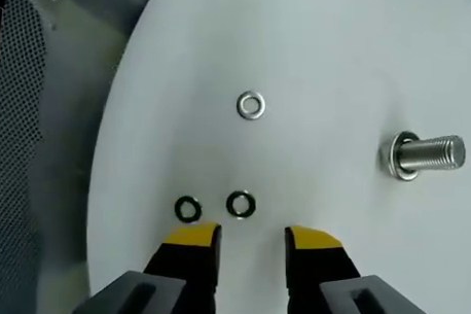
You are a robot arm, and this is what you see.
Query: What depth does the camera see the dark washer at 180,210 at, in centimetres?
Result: 14 centimetres.
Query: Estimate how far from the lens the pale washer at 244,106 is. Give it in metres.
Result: 0.15 metres.
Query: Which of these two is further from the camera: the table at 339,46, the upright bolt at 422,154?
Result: The table.
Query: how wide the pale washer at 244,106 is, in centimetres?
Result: 2 centimetres.
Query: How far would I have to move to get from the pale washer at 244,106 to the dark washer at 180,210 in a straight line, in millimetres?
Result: 83 millimetres.
